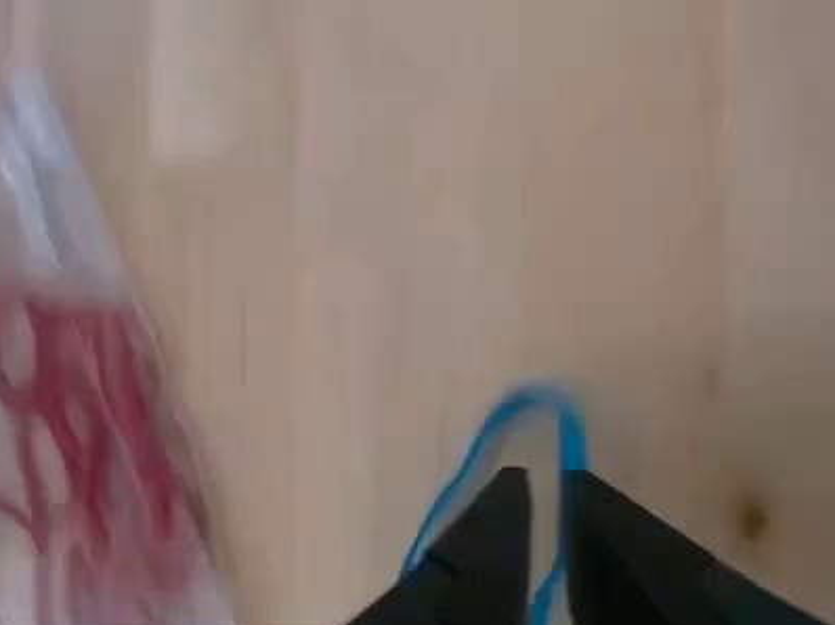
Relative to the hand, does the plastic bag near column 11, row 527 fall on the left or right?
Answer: left
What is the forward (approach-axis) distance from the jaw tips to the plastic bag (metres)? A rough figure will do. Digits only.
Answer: 0.06
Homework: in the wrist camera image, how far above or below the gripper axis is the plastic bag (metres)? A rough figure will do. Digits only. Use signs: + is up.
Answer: -0.04
